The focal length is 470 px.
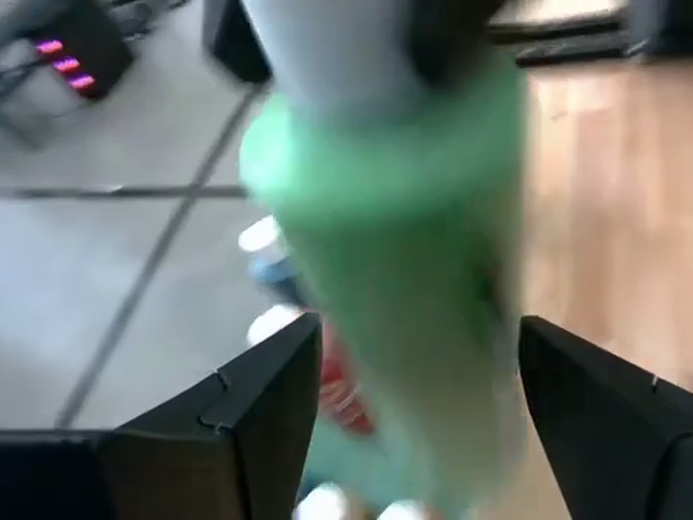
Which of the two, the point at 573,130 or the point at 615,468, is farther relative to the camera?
the point at 573,130

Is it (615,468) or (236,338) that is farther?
(236,338)

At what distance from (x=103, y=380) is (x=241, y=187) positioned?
0.92 m

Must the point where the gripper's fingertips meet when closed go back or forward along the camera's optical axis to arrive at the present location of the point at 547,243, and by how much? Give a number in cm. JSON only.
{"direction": "forward", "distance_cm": 33.0}

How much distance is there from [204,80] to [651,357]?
2.87 m

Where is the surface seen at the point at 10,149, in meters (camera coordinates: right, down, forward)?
(-2.084, -0.689, 3.051)

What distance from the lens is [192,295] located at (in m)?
1.78

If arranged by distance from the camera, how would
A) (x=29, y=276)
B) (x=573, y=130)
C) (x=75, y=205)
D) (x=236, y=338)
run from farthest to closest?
(x=75, y=205) > (x=29, y=276) > (x=236, y=338) > (x=573, y=130)

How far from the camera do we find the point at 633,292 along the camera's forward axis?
38.2 centimetres

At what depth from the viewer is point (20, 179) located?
2791mm

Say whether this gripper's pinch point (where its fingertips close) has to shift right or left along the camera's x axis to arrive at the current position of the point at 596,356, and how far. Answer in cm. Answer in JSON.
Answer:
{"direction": "right", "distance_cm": 2.6}

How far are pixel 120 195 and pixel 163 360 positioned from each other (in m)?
1.07

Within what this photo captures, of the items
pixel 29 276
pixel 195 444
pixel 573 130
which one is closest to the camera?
pixel 195 444

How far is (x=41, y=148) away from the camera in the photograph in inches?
115.48

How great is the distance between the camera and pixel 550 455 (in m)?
0.09

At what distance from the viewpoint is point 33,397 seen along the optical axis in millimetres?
1762

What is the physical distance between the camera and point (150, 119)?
2.70 m

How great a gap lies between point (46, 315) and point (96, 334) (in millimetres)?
336

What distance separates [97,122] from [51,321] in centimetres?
144.6

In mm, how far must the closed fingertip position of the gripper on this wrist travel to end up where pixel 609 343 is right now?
329

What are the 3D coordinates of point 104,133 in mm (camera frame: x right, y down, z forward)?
(-1388, -729, 2792)

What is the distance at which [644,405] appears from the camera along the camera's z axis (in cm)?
6.2

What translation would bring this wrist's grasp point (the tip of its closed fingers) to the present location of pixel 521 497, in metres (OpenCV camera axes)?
(0.110, 0.153, 0.220)

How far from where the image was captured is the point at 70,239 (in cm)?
228.5

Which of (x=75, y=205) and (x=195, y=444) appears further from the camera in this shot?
(x=75, y=205)

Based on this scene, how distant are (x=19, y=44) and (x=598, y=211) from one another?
350.6cm

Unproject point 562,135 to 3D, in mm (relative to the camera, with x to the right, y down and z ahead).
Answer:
(243, -141, 508)
